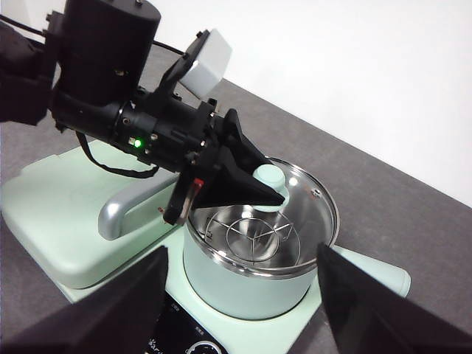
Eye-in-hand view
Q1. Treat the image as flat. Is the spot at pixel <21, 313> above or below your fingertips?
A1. below

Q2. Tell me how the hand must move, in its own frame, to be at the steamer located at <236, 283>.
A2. 0.6cm to the left, 12.6cm down, 13.9cm forward

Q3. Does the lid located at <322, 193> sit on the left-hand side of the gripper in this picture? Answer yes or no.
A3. no

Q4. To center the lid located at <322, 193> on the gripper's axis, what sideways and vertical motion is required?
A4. 8.7cm to the right, 7.6cm down

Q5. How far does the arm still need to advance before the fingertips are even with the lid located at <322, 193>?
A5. 22.4cm

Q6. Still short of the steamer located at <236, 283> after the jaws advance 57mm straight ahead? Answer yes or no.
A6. yes

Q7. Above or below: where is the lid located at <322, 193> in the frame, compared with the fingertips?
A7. above

